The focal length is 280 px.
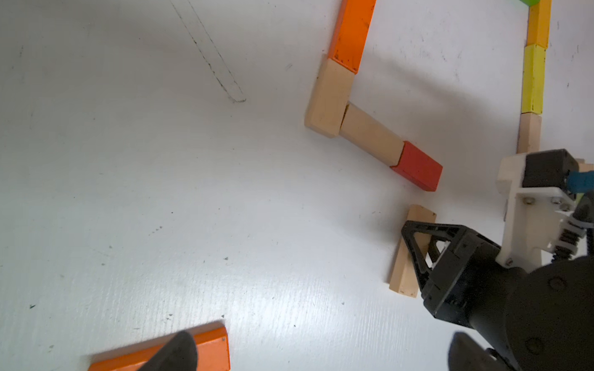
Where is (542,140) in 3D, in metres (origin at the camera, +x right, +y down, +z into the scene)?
(0.378, -0.064, 0.399)

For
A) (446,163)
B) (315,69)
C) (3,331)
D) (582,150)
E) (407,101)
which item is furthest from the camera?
(582,150)

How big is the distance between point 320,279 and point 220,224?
0.104m

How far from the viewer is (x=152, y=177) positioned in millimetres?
212

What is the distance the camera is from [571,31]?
423 millimetres

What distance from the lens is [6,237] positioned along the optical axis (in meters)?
0.185

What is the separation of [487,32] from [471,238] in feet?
0.946

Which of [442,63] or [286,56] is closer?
[286,56]

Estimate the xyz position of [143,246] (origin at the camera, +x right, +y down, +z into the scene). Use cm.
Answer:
(-10.8, 4.0, 21.1)

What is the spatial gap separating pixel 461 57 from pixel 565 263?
0.935ft

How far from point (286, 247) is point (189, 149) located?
10.9cm

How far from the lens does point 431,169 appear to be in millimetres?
293

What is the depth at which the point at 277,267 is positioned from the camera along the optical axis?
24.8 centimetres

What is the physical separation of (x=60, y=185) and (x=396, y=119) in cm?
28.3

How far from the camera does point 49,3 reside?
0.621ft

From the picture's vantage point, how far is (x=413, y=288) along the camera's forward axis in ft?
0.943

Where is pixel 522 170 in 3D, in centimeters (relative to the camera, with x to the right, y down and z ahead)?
(18.3, -1.1, 21.1)

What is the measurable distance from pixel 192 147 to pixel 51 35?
3.95 inches

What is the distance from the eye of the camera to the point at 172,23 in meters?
0.214

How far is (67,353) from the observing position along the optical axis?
19.7 centimetres

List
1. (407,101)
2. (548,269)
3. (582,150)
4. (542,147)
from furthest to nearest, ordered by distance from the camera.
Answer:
(582,150), (542,147), (407,101), (548,269)

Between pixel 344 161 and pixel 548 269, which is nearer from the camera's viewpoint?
pixel 548 269
